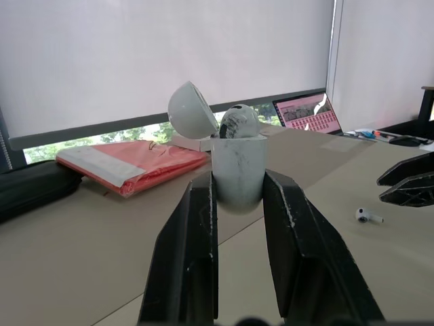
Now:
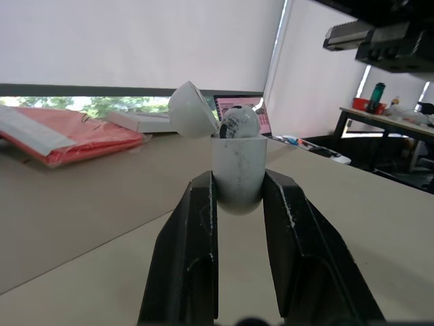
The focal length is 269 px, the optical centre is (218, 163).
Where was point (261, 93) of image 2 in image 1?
[323, 89]
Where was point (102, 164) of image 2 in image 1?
[171, 187]
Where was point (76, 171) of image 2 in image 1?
[148, 198]
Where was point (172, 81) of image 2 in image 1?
[229, 95]
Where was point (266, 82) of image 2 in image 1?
[327, 77]
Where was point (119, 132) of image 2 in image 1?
[184, 153]
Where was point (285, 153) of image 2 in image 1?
[362, 150]
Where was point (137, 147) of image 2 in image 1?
[202, 166]
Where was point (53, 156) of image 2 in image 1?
[126, 186]
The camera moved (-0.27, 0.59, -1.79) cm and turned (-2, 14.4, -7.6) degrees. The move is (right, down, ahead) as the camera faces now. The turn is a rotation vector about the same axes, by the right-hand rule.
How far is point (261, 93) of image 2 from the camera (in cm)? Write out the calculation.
Same point in image 1: (323, 89)
Lens distortion: small
With the camera's turn undone = (323, 89) rotated by (2, -14.4, 7.6) degrees = (260, 93)
Shift in x = 260 - 261 = -1 px, too small to triangulate
Estimated depth ~ 125.5 cm
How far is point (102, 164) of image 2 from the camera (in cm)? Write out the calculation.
Same point in image 1: (171, 187)
Lens distortion: small
With the camera's turn undone = (171, 187) rotated by (2, -14.4, 7.6) degrees = (94, 167)
Shift in x = 94 - 102 = -8 px, too small to triangulate
Estimated depth ~ 41.3 cm
